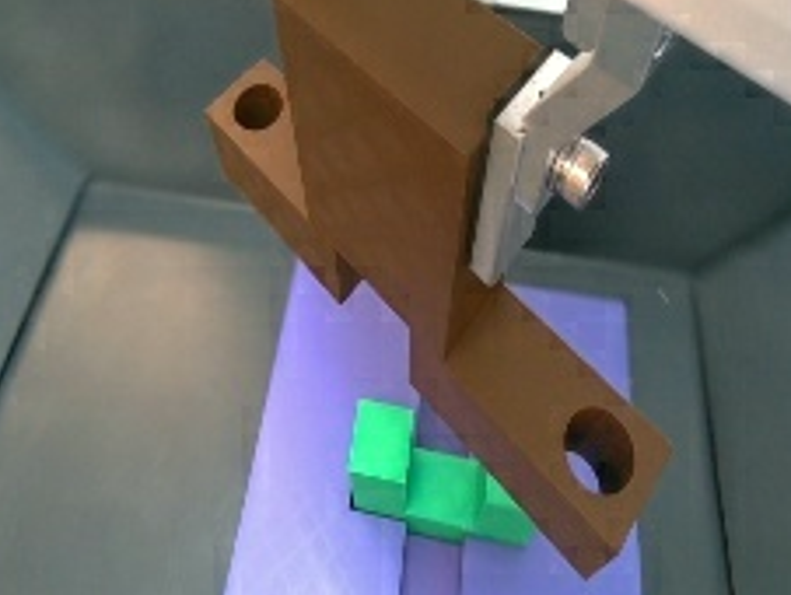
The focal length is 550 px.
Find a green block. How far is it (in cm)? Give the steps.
Pixel: (383, 435)
Endpoints: (350, 454), (406, 461)
Apparent size = √((406 - 350)² + (461 - 454)²) = 56 px
True size ≈ 2.9 cm
Depth = focal length · true size / apparent size = 550 · 2.9 / 56 = 28.5 cm
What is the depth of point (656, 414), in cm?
39.3
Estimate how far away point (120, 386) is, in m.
0.42
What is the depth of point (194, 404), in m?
0.41
